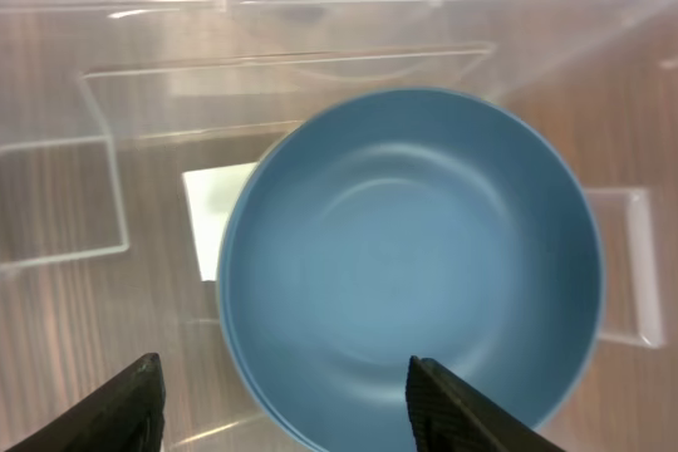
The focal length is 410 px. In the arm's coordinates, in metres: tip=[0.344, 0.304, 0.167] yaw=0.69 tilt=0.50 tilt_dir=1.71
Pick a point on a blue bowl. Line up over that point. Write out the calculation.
Blue bowl: at (409, 246)
Going straight down, the gripper lands at: (232, 291)
Error right in the picture ≈ 0.120 m
Error up in the picture ≈ 0.019 m
Picture right, in the arm's axes = (cos(yaw), sin(yaw)) = (cos(0.69), sin(0.69)) = (0.771, 0.637)
Picture up, in the arm's axes = (-sin(yaw), cos(yaw)) = (-0.637, 0.771)
Move = error right * picture right + error up * picture up = 0.120 * (0.771, 0.637) + 0.019 * (-0.637, 0.771) = (0.080, 0.091) m
Goal = tip + move = (0.344, 0.304) + (0.080, 0.091) = (0.424, 0.395) m
Distance to move = sqrt(0.080^2 + 0.091^2) = 0.121 m
Lined up before the move (within 0.02 m)? 0.121 >= 0.02, so no
